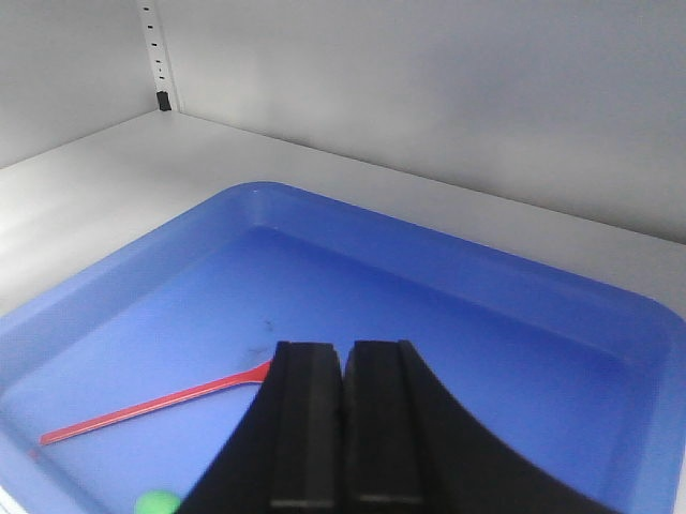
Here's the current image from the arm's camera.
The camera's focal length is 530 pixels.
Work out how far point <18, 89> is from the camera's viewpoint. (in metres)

I'd say 0.536 meters.

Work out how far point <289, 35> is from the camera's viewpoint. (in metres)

I'd say 0.521 meters.

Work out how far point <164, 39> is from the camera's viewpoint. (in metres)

I'd say 0.617 meters.

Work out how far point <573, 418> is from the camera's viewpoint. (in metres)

I'd say 0.268 meters.

